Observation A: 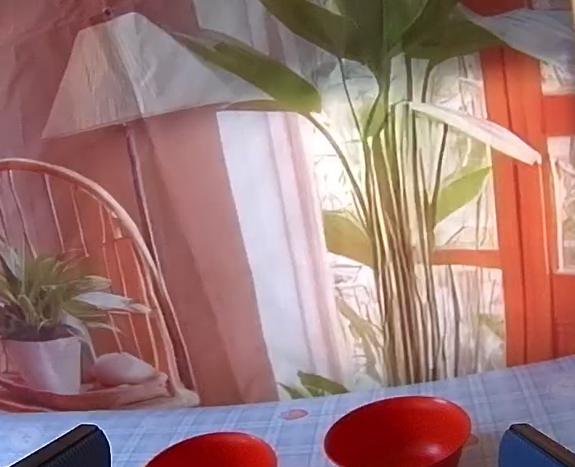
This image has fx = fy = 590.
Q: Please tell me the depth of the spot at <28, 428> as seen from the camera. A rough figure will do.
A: Maybe 66 centimetres.
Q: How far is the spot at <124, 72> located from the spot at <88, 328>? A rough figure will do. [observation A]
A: I'd say 34 centimetres.
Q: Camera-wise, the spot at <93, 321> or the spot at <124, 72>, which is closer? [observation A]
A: It looks like the spot at <124, 72> is nearer.
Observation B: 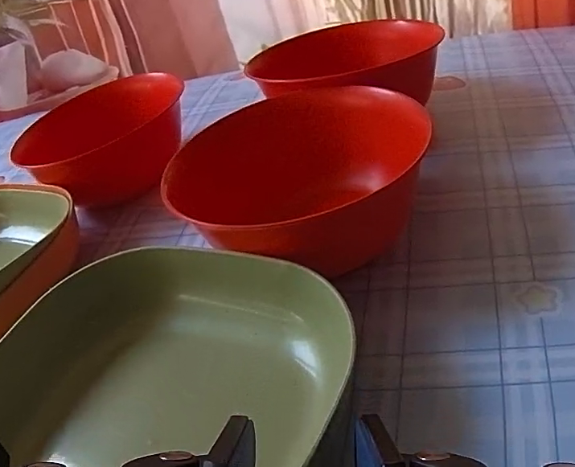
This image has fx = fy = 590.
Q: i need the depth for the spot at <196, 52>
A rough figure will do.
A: It's roughly 63 centimetres from the lens.
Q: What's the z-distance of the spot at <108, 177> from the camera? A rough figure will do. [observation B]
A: About 33 centimetres from the camera.
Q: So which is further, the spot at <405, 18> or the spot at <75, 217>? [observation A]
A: It's the spot at <75, 217>.
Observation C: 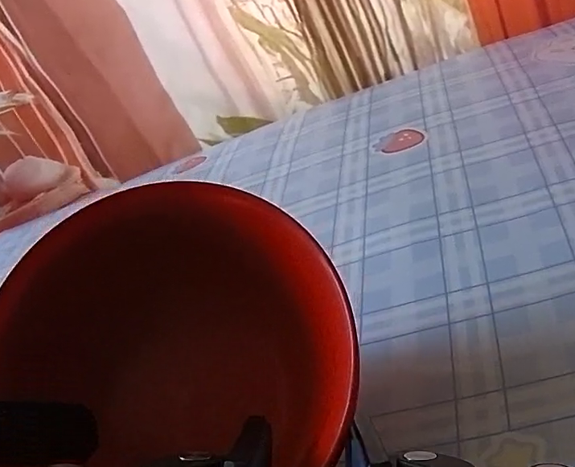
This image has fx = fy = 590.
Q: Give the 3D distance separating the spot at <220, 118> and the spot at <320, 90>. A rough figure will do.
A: Roughly 10 centimetres.
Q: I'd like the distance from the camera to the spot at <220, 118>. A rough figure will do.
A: Its depth is about 57 centimetres.
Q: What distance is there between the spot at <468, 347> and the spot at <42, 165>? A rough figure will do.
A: Roughly 56 centimetres.
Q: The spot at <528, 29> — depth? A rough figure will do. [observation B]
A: Somewhere near 47 centimetres.
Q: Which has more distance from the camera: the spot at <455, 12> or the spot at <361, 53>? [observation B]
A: The spot at <455, 12> is further.
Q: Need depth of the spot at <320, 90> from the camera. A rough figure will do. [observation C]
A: About 53 centimetres.
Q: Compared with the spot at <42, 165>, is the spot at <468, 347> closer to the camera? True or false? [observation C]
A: true
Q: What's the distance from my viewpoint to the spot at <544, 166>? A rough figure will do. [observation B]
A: Close to 28 centimetres.
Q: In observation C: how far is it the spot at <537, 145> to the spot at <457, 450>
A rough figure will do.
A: The distance is about 17 centimetres.
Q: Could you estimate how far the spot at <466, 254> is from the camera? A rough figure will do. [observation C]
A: Maybe 24 centimetres.
